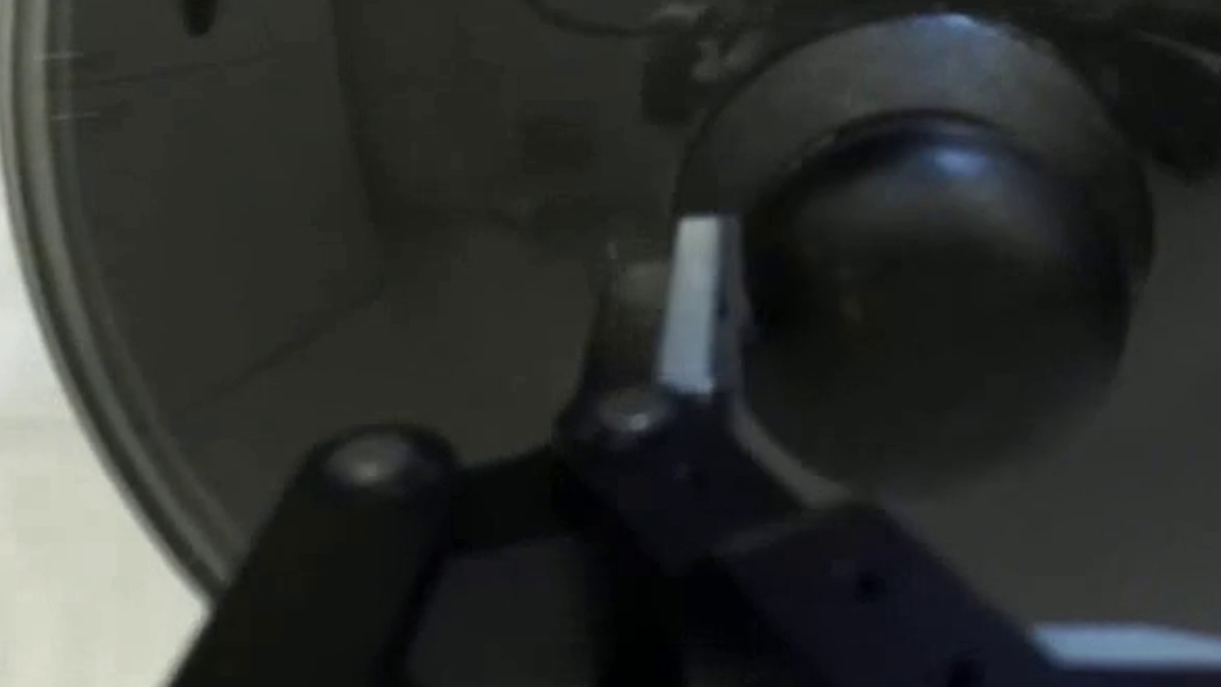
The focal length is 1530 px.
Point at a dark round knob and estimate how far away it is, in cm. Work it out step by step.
Location: (938, 264)
Edge pixels: (935, 117), (941, 481)
Apparent span = sqrt((941 - 935)**2 + (481 - 117)**2) = 364 px
Real span ~ 4.1 cm
Distance from the camera = focal length * real span / apparent span = 1530 * 4.1 / 364 = 17.2 cm
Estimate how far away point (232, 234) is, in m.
0.223
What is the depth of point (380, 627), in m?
0.096
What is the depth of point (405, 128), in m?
0.219
